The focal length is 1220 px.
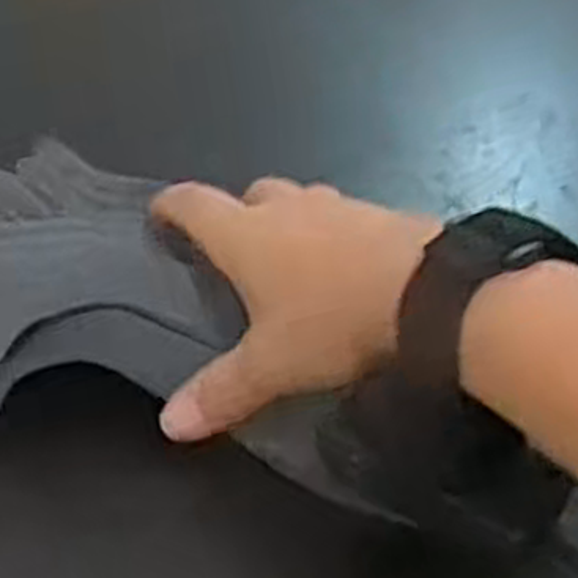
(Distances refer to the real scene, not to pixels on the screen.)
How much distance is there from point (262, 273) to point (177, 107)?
422mm

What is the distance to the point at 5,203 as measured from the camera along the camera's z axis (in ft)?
1.66

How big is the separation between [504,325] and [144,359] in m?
0.16

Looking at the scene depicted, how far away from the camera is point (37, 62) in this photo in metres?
0.77

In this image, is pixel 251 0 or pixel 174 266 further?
pixel 251 0

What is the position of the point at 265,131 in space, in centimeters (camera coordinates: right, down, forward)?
(-1.6, -10.4, 80.6)

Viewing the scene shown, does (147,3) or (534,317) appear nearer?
(534,317)

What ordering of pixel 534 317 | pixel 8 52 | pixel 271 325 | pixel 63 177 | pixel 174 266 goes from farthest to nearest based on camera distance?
pixel 8 52 > pixel 63 177 > pixel 174 266 > pixel 271 325 > pixel 534 317

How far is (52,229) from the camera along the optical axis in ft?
1.57

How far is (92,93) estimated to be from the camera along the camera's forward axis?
30.72 inches

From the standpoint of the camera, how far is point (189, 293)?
448 millimetres

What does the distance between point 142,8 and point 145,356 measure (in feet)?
1.31

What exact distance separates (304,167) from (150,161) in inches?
4.02

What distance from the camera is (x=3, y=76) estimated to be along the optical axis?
0.76 m

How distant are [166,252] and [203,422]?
73 mm

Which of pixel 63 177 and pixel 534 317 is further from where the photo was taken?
pixel 63 177

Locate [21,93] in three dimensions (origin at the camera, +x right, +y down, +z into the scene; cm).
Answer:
(-16.8, -12.2, 76.3)

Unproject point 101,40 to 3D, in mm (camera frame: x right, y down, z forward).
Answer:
(-120, -160, 777)

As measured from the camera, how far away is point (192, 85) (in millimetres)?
797

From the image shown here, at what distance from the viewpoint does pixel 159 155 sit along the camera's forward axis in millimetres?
796

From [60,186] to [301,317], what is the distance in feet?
0.60

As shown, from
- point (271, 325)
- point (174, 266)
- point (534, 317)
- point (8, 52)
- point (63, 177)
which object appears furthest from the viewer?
point (8, 52)

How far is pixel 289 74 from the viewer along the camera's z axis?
2.634ft
